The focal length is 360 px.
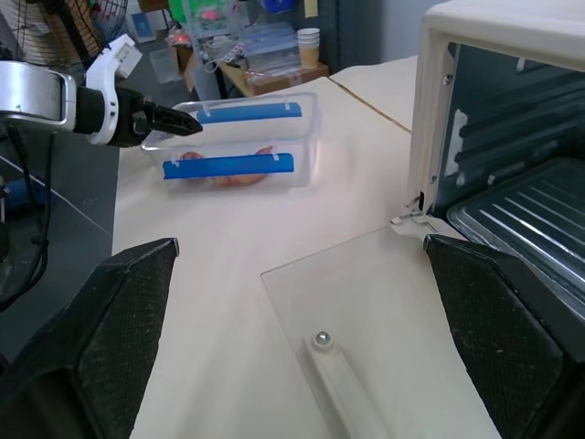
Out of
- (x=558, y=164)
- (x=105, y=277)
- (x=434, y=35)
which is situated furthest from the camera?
(x=558, y=164)

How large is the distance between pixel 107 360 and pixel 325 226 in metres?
0.312

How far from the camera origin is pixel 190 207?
1.383 ft

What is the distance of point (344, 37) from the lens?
94.2 cm

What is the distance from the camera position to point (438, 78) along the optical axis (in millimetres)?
235

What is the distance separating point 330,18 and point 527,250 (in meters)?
0.832

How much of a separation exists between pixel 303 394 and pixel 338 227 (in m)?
0.171

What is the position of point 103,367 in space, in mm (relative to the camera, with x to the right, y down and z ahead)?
(-32, 26, 61)

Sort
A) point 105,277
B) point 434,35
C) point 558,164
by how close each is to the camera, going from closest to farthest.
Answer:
point 105,277, point 434,35, point 558,164

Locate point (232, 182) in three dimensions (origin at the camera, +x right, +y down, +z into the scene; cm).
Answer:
(-6.4, -4.3, 42.5)

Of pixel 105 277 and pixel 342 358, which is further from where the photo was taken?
pixel 342 358

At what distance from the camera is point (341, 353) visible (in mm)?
251

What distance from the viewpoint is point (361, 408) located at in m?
0.218

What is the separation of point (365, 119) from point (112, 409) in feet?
1.713

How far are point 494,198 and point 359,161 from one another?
17.9cm

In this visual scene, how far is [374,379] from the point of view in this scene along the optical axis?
0.779 ft

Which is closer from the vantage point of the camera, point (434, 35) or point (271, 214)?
point (434, 35)

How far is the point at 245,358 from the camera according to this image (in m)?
0.263

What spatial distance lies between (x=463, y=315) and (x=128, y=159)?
0.533 metres

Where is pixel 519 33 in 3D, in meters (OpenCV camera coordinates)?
(0.111, -0.089, 0.170)

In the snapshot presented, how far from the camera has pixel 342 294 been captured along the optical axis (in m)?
0.295

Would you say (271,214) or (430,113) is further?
(271,214)

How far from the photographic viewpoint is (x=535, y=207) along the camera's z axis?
28.5 cm
